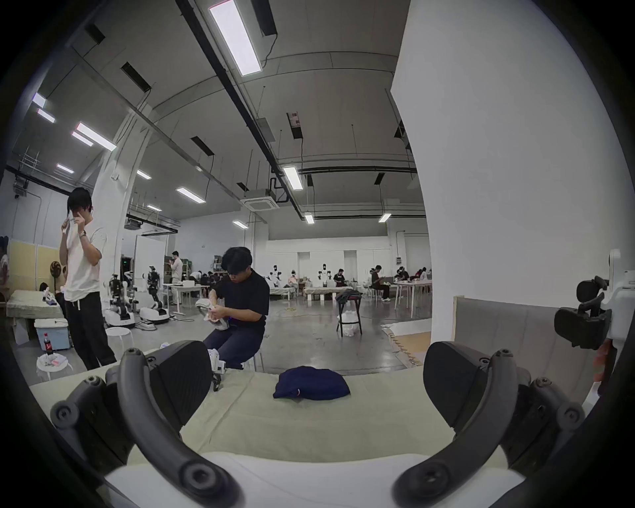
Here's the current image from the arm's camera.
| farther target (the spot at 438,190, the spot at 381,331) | the spot at 381,331 |
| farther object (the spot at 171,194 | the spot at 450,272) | the spot at 171,194 |
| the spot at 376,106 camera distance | 393 cm |
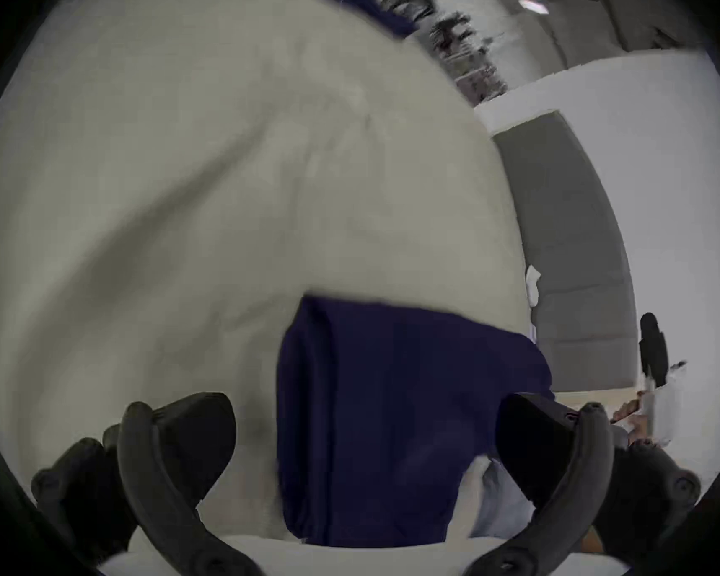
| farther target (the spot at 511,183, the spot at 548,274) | the spot at 511,183 |
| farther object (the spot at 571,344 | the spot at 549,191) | the spot at 549,191 |
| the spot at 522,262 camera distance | 66 cm |
